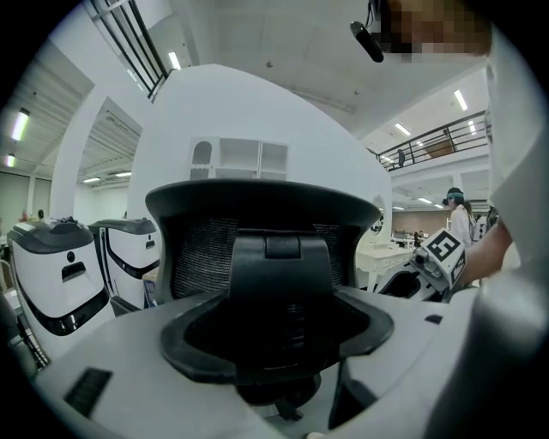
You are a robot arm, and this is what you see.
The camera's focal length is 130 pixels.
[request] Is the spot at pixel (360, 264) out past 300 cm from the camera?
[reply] No.
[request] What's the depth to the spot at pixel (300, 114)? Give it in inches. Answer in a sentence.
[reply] The camera is separated from the spot at pixel (300, 114) by 56.3 in.
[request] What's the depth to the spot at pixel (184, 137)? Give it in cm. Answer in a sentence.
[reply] The spot at pixel (184, 137) is at a depth of 106.8 cm.
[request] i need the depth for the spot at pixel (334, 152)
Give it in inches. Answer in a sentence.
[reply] In this image, the depth of the spot at pixel (334, 152) is roughly 60.4 in.
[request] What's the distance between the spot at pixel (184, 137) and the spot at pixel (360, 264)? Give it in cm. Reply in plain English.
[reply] Straight-line distance, the spot at pixel (184, 137) to the spot at pixel (360, 264): 261.0 cm.
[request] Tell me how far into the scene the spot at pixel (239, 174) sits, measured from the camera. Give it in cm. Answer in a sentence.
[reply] The spot at pixel (239, 174) appears at a camera distance of 120.0 cm.
